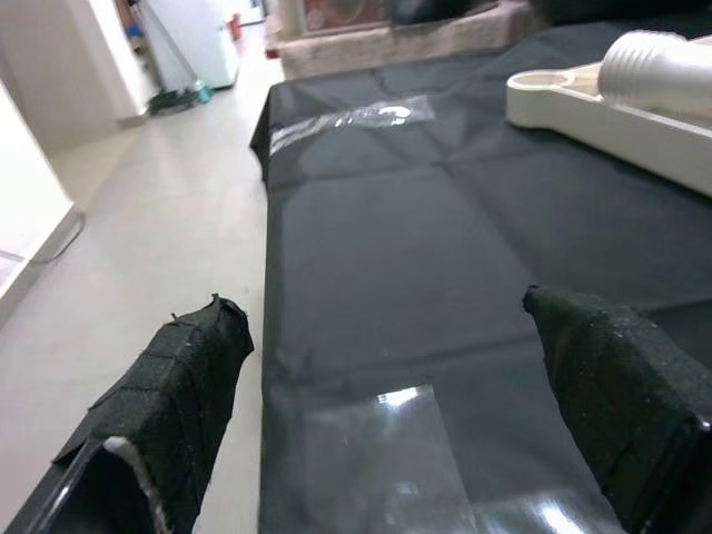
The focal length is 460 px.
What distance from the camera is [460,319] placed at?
0.220 meters

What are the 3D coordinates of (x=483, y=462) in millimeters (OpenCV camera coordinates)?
(43, 69, 161)

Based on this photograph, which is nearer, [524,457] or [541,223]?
[524,457]

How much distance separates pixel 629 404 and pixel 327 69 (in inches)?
39.83

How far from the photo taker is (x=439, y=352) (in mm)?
204

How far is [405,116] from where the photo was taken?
18.37 inches

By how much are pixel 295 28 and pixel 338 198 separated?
2.587ft

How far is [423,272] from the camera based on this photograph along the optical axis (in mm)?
253

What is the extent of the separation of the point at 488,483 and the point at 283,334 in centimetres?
11.5

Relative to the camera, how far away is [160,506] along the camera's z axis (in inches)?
2.61

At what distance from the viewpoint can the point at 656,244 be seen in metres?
0.253

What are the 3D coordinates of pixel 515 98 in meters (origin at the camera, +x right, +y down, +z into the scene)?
(0.142, -0.157, 0.419)

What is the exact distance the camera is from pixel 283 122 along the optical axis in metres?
0.501

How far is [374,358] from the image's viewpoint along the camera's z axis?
205 mm

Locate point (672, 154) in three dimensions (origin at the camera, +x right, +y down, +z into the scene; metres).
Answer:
(0.208, -0.077, 0.303)

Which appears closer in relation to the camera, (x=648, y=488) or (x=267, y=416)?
(x=648, y=488)

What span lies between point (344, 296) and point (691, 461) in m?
0.190

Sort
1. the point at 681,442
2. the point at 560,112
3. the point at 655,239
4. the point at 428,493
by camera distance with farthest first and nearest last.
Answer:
the point at 560,112 → the point at 655,239 → the point at 428,493 → the point at 681,442

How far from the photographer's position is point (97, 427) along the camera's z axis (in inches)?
2.39

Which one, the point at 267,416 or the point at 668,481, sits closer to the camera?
the point at 668,481

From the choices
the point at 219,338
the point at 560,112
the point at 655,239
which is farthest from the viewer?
the point at 560,112

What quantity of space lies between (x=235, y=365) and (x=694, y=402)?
81 mm
